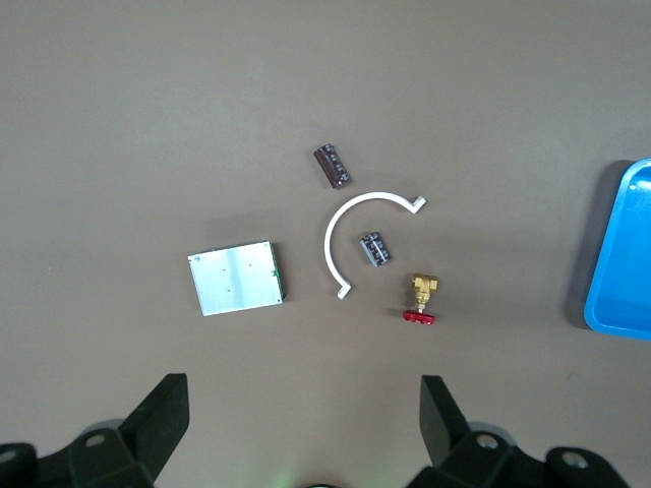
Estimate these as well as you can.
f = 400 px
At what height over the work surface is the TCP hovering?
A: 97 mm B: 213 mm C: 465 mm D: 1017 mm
C
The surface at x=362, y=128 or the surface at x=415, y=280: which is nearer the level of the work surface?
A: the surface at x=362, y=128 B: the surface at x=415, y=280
A
